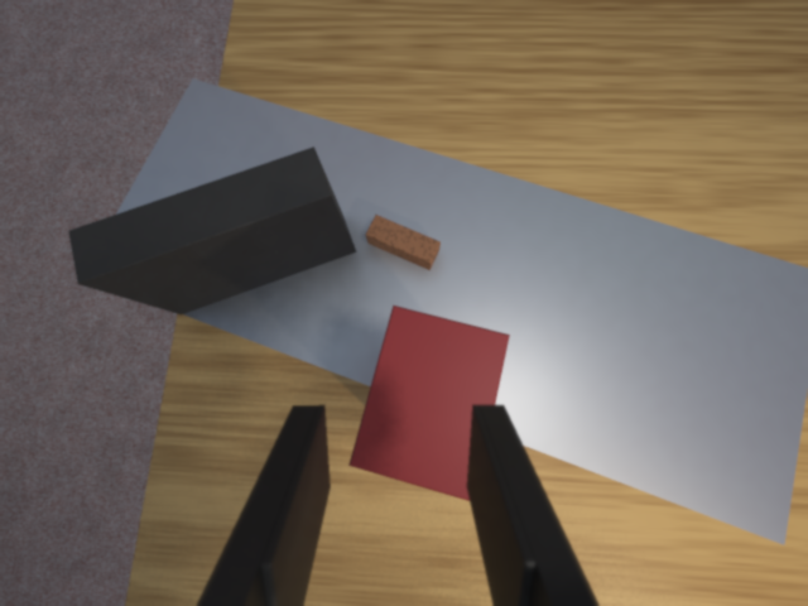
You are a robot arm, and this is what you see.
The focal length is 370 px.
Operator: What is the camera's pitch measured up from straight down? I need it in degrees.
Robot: About 13°.
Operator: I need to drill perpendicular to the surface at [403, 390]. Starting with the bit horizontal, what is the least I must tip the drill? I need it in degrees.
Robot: About 90°.
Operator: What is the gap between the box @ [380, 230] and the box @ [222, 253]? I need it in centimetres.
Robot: About 1.3 centimeters.
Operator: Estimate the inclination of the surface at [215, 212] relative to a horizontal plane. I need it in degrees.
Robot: About 0°.
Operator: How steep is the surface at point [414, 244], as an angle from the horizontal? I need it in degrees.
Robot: About 0°.
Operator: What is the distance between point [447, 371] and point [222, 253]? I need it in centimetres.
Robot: About 18.9 centimeters.
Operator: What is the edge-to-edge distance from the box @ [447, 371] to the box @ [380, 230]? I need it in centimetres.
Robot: About 7.0 centimeters.
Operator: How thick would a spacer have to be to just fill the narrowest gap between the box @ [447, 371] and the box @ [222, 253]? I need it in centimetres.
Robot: About 9.6 centimeters.
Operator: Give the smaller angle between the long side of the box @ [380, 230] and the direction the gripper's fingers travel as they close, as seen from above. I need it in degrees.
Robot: About 25°.
